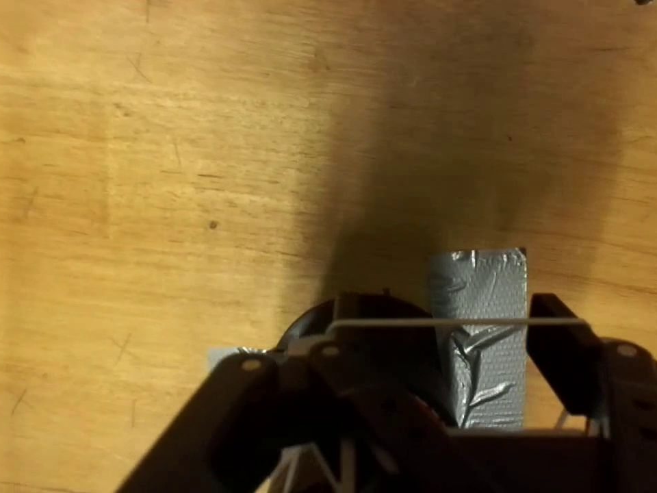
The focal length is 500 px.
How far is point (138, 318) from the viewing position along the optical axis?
0.262m

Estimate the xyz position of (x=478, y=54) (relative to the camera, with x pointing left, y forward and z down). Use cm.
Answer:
(-6.8, 22.5, -8.7)

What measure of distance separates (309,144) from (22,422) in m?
0.214

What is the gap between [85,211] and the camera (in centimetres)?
25.3

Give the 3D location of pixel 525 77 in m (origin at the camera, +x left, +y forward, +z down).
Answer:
(-0.090, 0.225, -0.077)

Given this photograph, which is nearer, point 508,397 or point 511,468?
point 511,468

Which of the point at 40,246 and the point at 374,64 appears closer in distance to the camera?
the point at 374,64

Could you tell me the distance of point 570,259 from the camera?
24.0cm

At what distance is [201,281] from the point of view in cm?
25.6

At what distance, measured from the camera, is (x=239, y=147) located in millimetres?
242

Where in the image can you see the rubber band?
(464, 322)

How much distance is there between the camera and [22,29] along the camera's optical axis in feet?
0.783

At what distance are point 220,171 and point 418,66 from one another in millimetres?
105

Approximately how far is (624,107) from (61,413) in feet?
1.056

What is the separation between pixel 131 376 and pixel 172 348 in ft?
0.090

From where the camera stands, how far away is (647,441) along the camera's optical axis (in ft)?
0.269

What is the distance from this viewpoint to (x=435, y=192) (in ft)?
0.783

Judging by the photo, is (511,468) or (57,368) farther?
(57,368)
